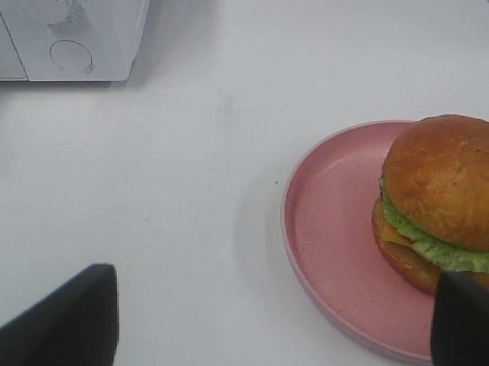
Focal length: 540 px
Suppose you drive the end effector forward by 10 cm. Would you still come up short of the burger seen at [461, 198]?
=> Yes.
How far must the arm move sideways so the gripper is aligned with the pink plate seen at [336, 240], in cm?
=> Right: 4.8 cm.
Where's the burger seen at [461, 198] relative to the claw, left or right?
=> Right.
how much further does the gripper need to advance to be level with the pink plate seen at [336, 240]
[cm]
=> Approximately 26.5 cm.
